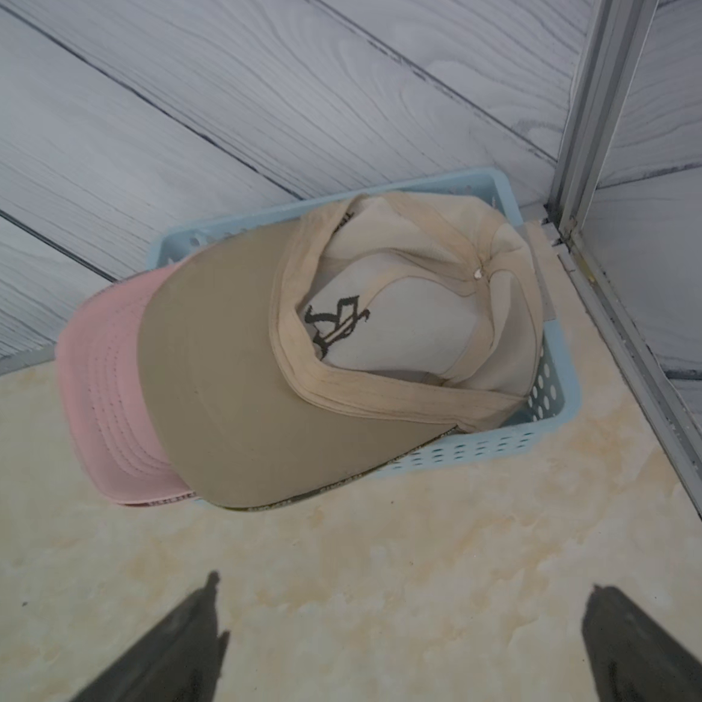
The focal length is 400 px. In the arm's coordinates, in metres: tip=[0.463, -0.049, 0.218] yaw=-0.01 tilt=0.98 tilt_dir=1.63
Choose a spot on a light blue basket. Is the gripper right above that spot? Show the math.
Light blue basket: pixel (462, 450)
Going straight down, the gripper lands at: (441, 606)
Gap right in the picture ≈ 0.018 m
Gap up in the picture ≈ 0.085 m
Picture right, in the arm's axes = (cos(yaw), sin(yaw)) = (cos(-0.01), sin(-0.01)) = (1.000, -0.010)
Picture up, in the arm's axes = (-sin(yaw), cos(yaw)) = (0.010, 1.000)
Move = gap right × picture right + gap up × picture up = 0.018 × (1.000, -0.010) + 0.085 × (0.010, 1.000) = (0.019, 0.085) m
Target = tip + move = (0.463, -0.049) + (0.019, 0.085) = (0.482, 0.036) m
Distance to move = √(0.019² + 0.085²) = 0.087 m
Lined up (within 0.02 m)? 0.087 ≥ 0.02, so no
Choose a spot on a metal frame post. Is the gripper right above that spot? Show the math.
Metal frame post: pixel (587, 105)
Going straight down, the gripper lands at: (441, 606)
Gap right in the picture ≈ 0.134 m
Gap up in the picture ≈ 0.331 m
Picture right, in the arm's axes = (cos(yaw), sin(yaw)) = (cos(-0.01), sin(-0.01)) = (1.000, -0.010)
Picture up, in the arm's axes = (-sin(yaw), cos(yaw)) = (0.010, 1.000)
Move = gap right × picture right + gap up × picture up = 0.134 × (1.000, -0.010) + 0.331 × (0.010, 1.000) = (0.137, 0.330) m
Target = tip + move = (0.463, -0.049) + (0.137, 0.330) = (0.600, 0.281) m
Distance to move = √(0.137² + 0.330²) = 0.357 m
Lined up (within 0.02 m)? 0.357 ≥ 0.02, so no
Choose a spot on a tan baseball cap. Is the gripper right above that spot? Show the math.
Tan baseball cap: pixel (244, 367)
Going straight down, the gripper lands at: (441, 606)
Gap right in the picture ≈ -0.114 m
Gap up in the picture ≈ 0.119 m
Picture right, in the arm's axes = (cos(yaw), sin(yaw)) = (cos(-0.01), sin(-0.01)) = (1.000, -0.010)
Picture up, in the arm's axes = (-sin(yaw), cos(yaw)) = (0.010, 1.000)
Move = gap right × picture right + gap up × picture up = -0.114 × (1.000, -0.010) + 0.119 × (0.010, 1.000) = (-0.113, 0.120) m
Target = tip + move = (0.463, -0.049) + (-0.113, 0.120) = (0.350, 0.071) m
Distance to move = √((-0.113)² + 0.120²) = 0.165 m
Lined up (within 0.02 m)? 0.165 ≥ 0.02, so no
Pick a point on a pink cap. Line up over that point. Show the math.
Pink cap: pixel (100, 381)
Going straight down, the gripper lands at: (441, 606)
Gap right in the picture ≈ -0.210 m
Gap up in the picture ≈ 0.115 m
Picture right, in the arm's axes = (cos(yaw), sin(yaw)) = (cos(-0.01), sin(-0.01)) = (1.000, -0.010)
Picture up, in the arm's axes = (-sin(yaw), cos(yaw)) = (0.010, 1.000)
Move = gap right × picture right + gap up × picture up = -0.210 × (1.000, -0.010) + 0.115 × (0.010, 1.000) = (-0.209, 0.117) m
Target = tip + move = (0.463, -0.049) + (-0.209, 0.117) = (0.254, 0.068) m
Distance to move = √((-0.209)² + 0.117²) = 0.240 m
Already lined up (within 0.02 m)? 0.240 ≥ 0.02, so no
